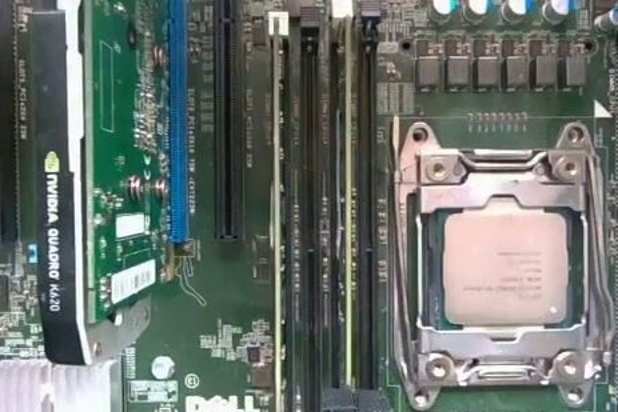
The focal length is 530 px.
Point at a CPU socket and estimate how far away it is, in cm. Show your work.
Pixel: (503, 303)
Edges: (503, 151), (503, 384)
Size in the image = 384 - 151 = 233 px
True size ≈ 8.2 cm
Distance from the camera = focal length × true size / size in the image = 530 × 8.2 / 233 = 18.7 cm
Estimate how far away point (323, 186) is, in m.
0.19
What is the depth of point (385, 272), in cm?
18.8
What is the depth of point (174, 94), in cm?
18.0
